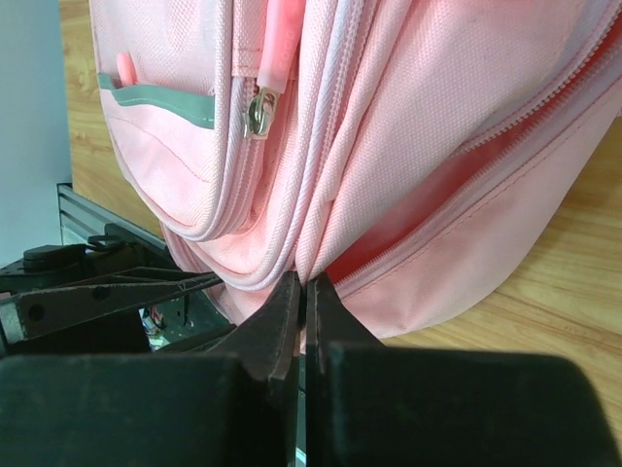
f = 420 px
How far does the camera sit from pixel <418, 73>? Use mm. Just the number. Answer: 102
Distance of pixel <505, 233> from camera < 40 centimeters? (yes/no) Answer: yes
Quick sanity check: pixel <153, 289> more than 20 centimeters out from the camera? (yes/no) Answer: yes
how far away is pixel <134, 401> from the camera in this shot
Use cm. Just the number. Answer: 3.2
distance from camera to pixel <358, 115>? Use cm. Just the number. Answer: 10.7
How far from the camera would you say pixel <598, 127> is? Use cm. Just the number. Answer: 16.5
